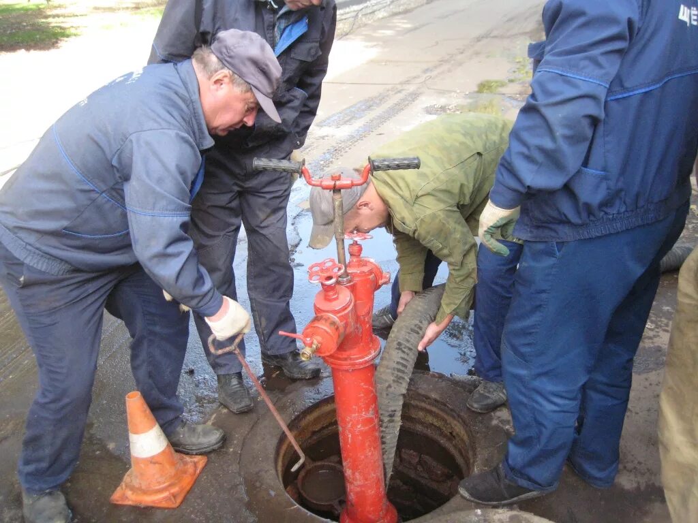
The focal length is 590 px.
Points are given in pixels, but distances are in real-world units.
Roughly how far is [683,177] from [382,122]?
5065 millimetres

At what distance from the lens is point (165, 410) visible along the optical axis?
2707 millimetres

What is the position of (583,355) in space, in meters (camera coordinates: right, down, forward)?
(0.83, 0.33, 2.08)

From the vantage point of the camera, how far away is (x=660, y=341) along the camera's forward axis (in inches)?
124

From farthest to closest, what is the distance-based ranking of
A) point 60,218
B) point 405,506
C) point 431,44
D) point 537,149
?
point 431,44 → point 405,506 → point 60,218 → point 537,149

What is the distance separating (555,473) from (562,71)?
148 cm

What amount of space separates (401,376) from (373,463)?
43 cm

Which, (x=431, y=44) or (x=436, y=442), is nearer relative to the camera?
(x=436, y=442)

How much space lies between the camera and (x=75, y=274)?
221 centimetres

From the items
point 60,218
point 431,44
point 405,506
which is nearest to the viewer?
point 60,218

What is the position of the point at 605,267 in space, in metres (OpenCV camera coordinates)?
(0.83, 0.02, 1.92)

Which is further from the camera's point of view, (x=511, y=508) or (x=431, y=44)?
(x=431, y=44)

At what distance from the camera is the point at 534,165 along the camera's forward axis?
177 cm

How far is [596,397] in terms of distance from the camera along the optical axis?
2312 mm

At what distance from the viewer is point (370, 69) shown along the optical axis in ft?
31.0

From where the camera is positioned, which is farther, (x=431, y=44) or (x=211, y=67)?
(x=431, y=44)

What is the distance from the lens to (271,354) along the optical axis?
3.18m

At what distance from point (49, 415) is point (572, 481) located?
6.87 ft

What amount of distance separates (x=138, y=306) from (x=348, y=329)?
3.57 feet

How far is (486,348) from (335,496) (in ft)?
3.44

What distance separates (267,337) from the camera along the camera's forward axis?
3.17 metres

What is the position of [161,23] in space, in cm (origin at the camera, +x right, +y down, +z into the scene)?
(-81, -103, 256)

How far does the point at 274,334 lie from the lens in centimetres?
316
